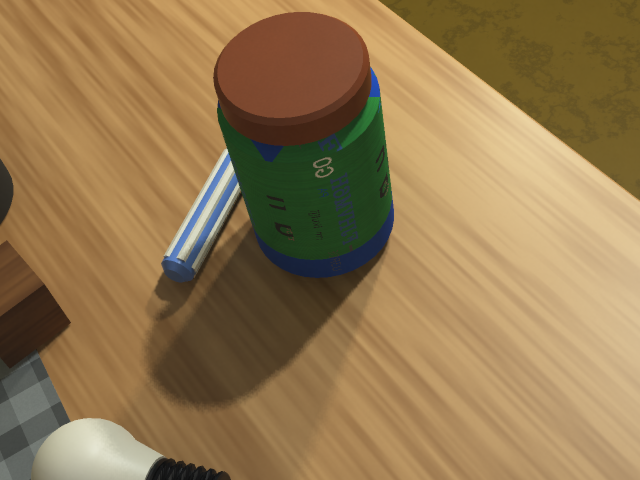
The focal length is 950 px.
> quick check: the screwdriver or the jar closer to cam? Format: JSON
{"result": "jar"}
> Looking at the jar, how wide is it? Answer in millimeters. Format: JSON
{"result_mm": 61}
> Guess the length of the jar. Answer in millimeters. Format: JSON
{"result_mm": 115}
